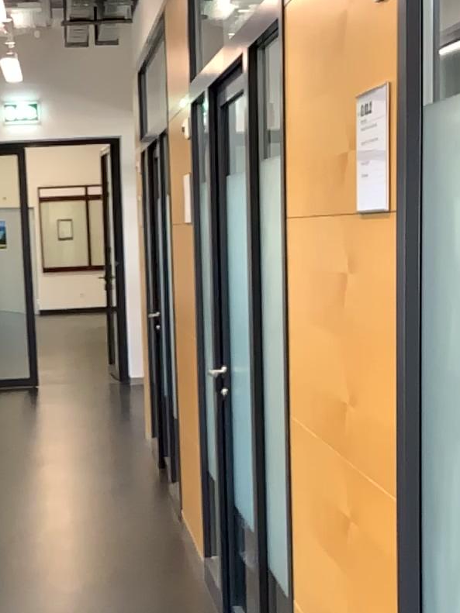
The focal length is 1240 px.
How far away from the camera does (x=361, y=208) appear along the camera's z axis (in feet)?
7.82

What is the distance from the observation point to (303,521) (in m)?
3.08

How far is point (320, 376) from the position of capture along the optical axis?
2.87 meters

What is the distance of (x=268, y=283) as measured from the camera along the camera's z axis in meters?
3.85

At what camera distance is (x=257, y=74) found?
424 centimetres

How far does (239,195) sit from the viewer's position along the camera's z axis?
4471 millimetres
